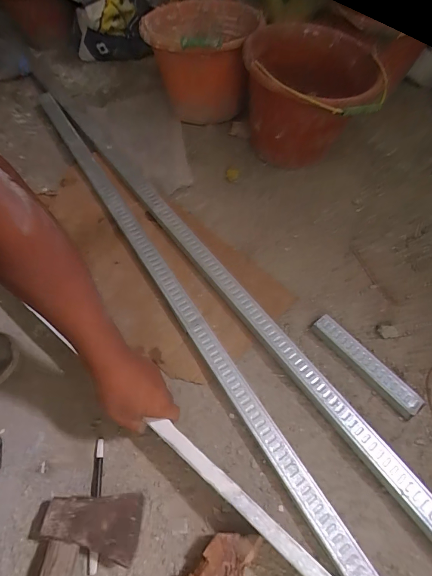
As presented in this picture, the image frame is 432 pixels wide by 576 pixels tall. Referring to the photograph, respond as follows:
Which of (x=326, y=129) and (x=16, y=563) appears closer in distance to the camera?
(x=16, y=563)

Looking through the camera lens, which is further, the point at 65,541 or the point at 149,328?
the point at 149,328

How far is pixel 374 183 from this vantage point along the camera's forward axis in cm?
72.9

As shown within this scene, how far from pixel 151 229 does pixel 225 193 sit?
0.181m

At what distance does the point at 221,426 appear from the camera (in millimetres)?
485

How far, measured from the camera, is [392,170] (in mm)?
756

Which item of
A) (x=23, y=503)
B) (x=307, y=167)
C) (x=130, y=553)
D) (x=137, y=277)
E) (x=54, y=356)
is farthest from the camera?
(x=307, y=167)

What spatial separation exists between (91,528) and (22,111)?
0.986m

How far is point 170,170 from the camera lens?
72.8cm

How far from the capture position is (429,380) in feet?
1.703

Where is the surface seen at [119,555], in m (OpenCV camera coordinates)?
(-0.107, 0.299, 0.373)

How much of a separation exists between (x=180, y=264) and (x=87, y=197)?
272 mm

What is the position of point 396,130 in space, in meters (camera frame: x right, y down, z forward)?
(0.435, -0.381, 0.815)

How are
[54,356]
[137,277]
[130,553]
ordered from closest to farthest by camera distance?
1. [130,553]
2. [54,356]
3. [137,277]

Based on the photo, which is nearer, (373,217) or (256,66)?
(256,66)

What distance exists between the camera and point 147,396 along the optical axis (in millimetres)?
392

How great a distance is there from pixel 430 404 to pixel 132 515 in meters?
0.441

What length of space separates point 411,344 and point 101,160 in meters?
0.732

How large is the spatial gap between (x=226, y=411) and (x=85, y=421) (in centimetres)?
20.5

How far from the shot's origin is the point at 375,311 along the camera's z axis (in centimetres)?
57.6

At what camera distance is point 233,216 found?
0.694 meters

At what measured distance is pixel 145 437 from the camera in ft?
1.546

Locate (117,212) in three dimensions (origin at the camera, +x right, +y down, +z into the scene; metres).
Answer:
(-0.194, -0.149, 0.662)
